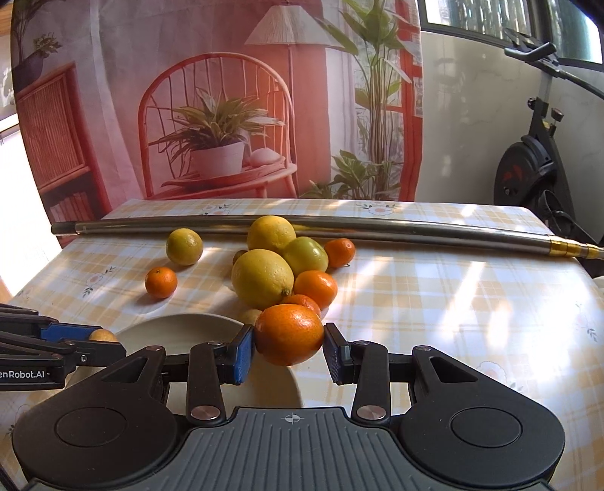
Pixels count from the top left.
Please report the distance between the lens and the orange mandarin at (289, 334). 12.1 centimetres
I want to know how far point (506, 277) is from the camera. 26.0 centimetres
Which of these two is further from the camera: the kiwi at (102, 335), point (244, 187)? point (244, 187)
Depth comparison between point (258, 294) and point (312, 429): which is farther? point (258, 294)
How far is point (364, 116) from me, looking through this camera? 75.9 centimetres
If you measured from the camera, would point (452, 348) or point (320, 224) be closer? point (452, 348)
